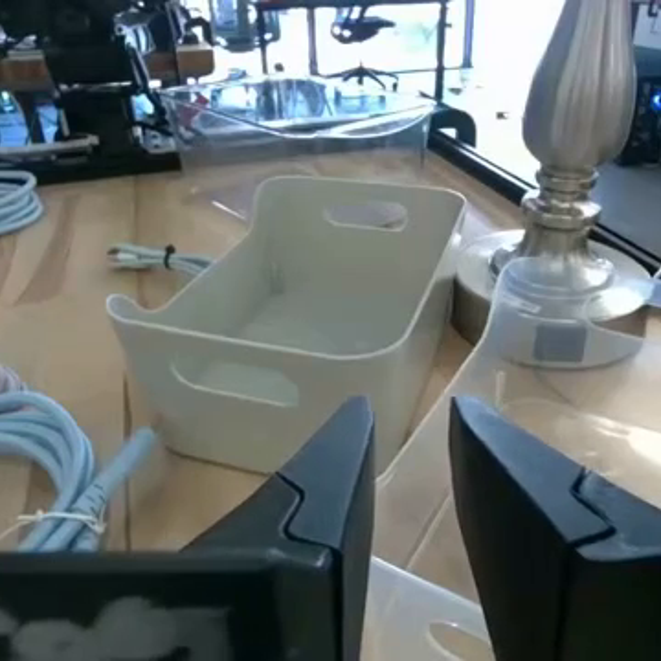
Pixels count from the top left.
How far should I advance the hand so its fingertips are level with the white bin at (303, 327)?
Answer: Approx. 27 cm.
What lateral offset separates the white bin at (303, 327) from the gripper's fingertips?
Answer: 5 cm left, more or less.
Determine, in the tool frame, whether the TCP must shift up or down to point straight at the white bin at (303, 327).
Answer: Go down.
